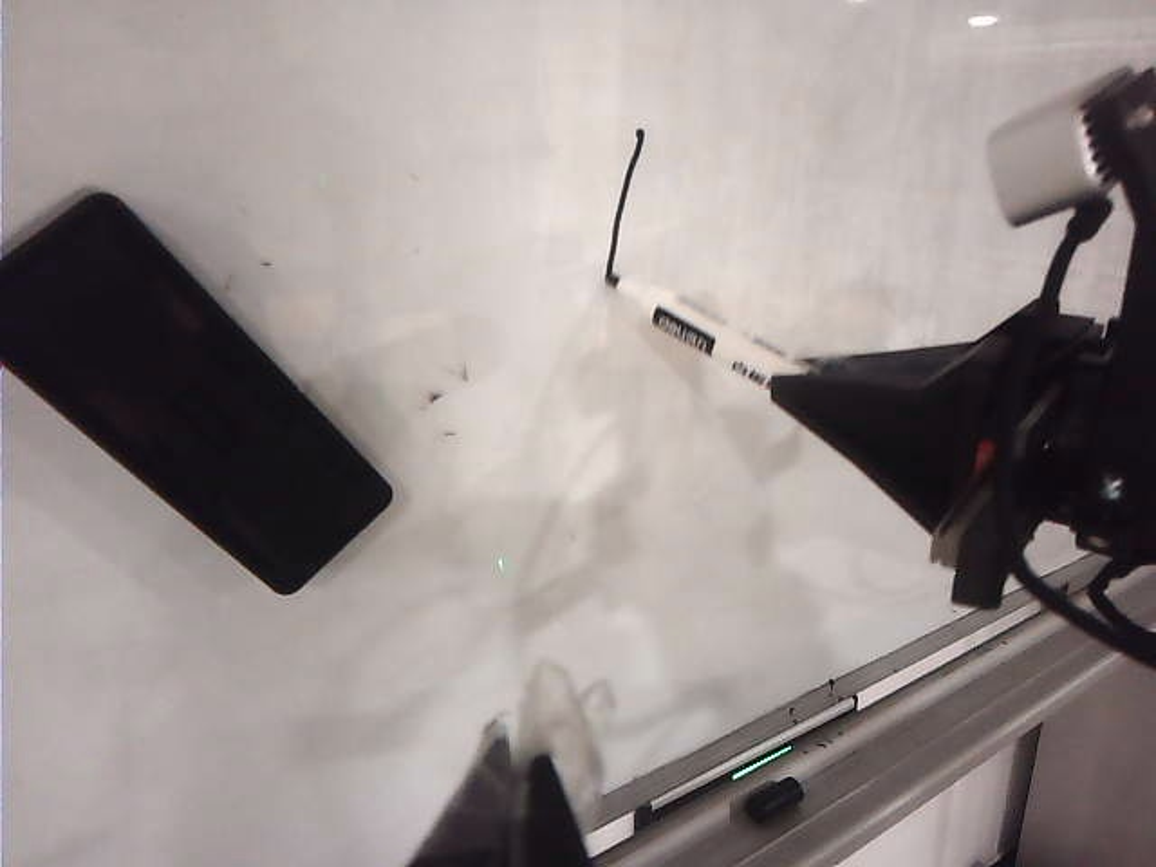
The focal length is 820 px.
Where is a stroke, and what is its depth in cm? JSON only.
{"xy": [616, 223], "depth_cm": 32.5}
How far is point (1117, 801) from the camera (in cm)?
90.9
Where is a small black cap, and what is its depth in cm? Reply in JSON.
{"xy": [775, 795], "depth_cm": 46.7}
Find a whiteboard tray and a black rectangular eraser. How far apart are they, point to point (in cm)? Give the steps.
Whiteboard tray: at (940, 725), depth: about 54.1 cm
Black rectangular eraser: at (183, 387), depth: about 23.0 cm
Gap in the image plane: about 39.8 cm
Depth gap = 54.1 - 23.0 = 31.1 cm
Straight-line distance = sqrt(gap in the image plane^2 + depth gap^2) = sqrt(39.8^2 + 31.1^2) = 50.5 cm
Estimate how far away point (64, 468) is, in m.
0.235
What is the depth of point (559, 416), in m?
0.333
